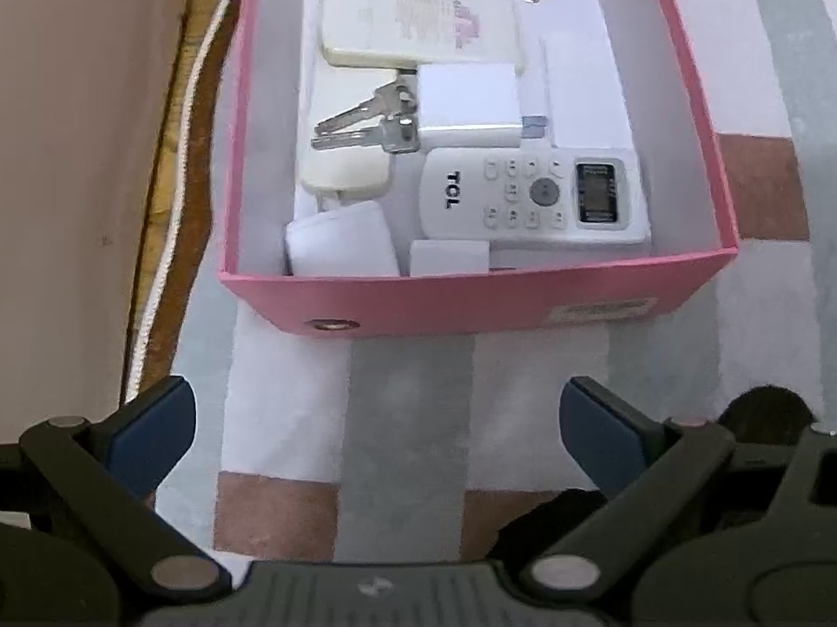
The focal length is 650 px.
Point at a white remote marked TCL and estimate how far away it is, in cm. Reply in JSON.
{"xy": [510, 198], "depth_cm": 34.1}
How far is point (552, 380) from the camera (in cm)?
32.4
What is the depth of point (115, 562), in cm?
6.1
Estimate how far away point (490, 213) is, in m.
0.340
